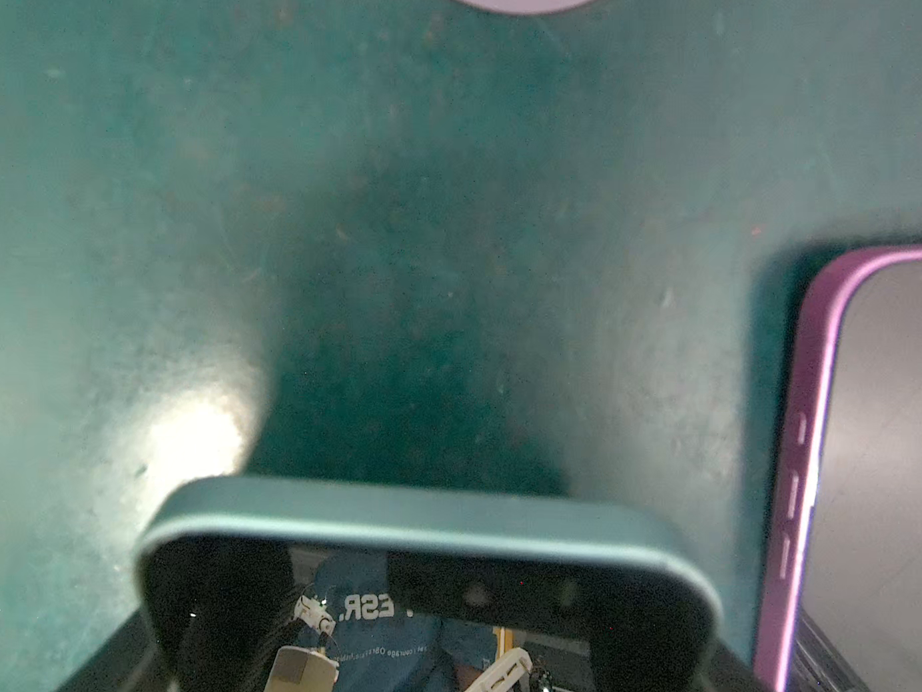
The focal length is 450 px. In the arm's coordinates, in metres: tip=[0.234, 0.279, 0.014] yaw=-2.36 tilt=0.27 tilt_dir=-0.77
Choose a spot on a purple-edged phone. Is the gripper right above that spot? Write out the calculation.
Purple-edged phone: at (911, 348)
Going straight down, the gripper lands at: (406, 526)
Error right in the image ≈ 0.101 m
Error up in the image ≈ 0.039 m
Image right, in the arm's axes = (cos(yaw), sin(yaw)) = (cos(-2.36), sin(-2.36)) = (-0.710, -0.704)
Image up, in the arm's axes = (-sin(yaw), cos(yaw)) = (0.704, -0.710)
Move = error right * image right + error up * image up = 0.101 * (-0.710, -0.704) + 0.039 * (0.704, -0.710) = (-0.044, -0.099) m
New position = tip + move = (0.234, 0.279) + (-0.044, -0.099) = (0.190, 0.180) m
Distance to move = sqrt((-0.044)^2 + (-0.099)^2) = 0.108 m
Lined up (within 0.02 m)? 0.108 >= 0.02, so no
